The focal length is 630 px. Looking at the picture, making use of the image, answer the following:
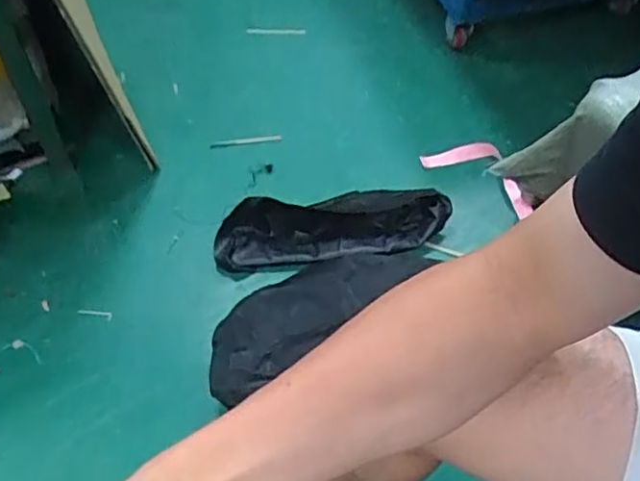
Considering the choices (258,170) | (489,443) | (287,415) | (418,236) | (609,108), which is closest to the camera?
(287,415)

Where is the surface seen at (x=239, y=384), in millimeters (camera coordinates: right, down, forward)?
(-116, 207, 921)

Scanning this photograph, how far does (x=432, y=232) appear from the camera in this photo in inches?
45.11

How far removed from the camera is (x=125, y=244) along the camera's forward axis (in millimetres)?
1177

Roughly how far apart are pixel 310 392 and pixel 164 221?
0.890 m

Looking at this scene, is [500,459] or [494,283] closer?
[494,283]

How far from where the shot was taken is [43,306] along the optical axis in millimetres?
1101

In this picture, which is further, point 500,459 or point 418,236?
point 418,236

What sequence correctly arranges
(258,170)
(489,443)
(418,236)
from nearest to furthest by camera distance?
(489,443) → (418,236) → (258,170)

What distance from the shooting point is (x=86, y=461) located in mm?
952

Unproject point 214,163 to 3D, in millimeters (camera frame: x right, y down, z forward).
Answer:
(-219, -162, 1324)

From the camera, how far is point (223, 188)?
1300 mm

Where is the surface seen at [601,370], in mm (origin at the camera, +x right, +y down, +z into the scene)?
(199, 92, 447)

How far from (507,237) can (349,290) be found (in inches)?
26.34

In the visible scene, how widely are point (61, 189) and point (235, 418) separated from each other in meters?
1.100

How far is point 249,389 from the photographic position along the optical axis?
915 mm

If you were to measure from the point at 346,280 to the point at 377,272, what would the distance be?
0.198ft

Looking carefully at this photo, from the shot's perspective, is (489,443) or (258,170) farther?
(258,170)

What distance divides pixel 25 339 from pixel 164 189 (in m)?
0.385

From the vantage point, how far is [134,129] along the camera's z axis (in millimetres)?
1261

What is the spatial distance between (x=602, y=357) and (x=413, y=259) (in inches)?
26.83

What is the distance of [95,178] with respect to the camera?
133.8 centimetres

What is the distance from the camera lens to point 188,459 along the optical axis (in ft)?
1.211
